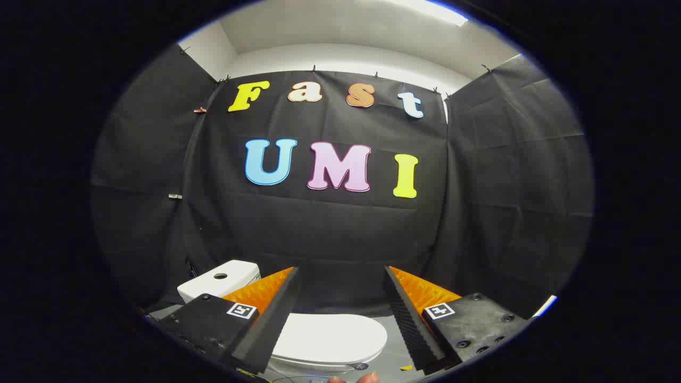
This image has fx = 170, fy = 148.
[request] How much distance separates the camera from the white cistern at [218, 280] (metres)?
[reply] Around 0.377 m.
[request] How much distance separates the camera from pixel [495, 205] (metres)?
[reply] Around 0.667 m.
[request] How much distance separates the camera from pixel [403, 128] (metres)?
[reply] Around 1.034 m.
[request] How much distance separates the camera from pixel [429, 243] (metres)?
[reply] Around 1.036 m.
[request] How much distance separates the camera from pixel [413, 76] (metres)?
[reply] Around 1.064 m.
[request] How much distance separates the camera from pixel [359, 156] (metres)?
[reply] Around 0.990 m.
